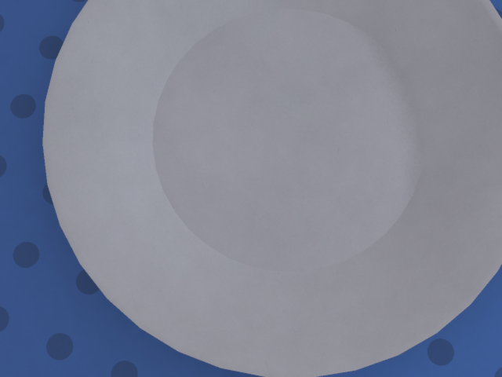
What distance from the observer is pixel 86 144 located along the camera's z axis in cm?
42.1

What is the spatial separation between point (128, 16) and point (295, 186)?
0.106m

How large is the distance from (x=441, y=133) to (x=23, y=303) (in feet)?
0.645

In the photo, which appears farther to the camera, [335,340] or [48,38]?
[48,38]

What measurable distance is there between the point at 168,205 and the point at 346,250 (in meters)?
0.080

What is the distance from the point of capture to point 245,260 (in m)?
0.421

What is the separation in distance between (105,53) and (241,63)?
0.060 meters

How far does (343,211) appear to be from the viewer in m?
0.425

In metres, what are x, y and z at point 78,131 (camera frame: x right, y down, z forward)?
(-0.074, -0.024, 0.420)

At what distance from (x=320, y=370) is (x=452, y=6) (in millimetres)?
170

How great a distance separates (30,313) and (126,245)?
5.2cm

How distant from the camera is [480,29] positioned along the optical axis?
1.408 ft

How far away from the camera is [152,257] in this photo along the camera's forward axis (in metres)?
0.413

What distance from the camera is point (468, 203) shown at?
16.44 inches

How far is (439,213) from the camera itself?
0.420 metres

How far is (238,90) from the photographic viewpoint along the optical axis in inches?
17.21

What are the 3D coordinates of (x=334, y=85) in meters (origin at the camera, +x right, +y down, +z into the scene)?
(0.037, -0.046, 0.438)

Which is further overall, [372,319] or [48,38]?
[48,38]

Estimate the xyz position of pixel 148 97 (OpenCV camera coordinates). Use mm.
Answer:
(-45, -40, 434)

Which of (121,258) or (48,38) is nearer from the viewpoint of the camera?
(121,258)

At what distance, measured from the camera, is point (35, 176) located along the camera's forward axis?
0.432 metres
